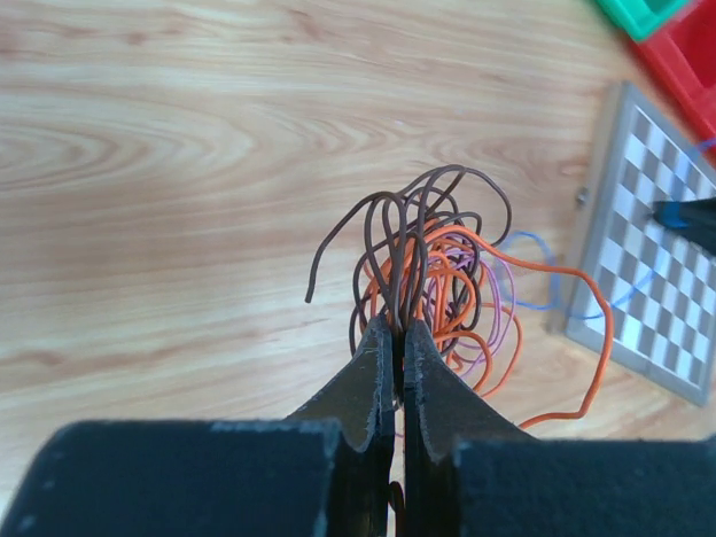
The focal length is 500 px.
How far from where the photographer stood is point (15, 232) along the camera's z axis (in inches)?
10.89

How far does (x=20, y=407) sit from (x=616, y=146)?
0.534 meters

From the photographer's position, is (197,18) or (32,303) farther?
(197,18)

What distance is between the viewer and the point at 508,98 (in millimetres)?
451

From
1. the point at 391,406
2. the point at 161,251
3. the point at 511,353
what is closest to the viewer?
the point at 391,406

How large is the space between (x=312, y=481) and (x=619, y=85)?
0.596m

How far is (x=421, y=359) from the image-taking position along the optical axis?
107 millimetres

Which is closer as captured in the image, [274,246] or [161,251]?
[161,251]

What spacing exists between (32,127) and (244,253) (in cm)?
13.1

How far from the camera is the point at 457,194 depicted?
41.8 cm

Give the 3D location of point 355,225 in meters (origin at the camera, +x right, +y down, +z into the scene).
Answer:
(-0.001, -0.032, 0.373)

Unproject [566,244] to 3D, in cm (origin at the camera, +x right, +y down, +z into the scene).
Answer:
(21.1, -2.4, 48.5)

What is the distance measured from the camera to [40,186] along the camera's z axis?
28.2 cm

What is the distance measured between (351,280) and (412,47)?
0.648 ft

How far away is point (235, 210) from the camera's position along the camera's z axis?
1.088ft

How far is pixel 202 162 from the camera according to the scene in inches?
12.69

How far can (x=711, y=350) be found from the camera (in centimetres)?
57.9

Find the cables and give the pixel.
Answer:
(429,255)

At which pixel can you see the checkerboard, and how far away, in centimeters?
(655,279), 51.9 centimeters
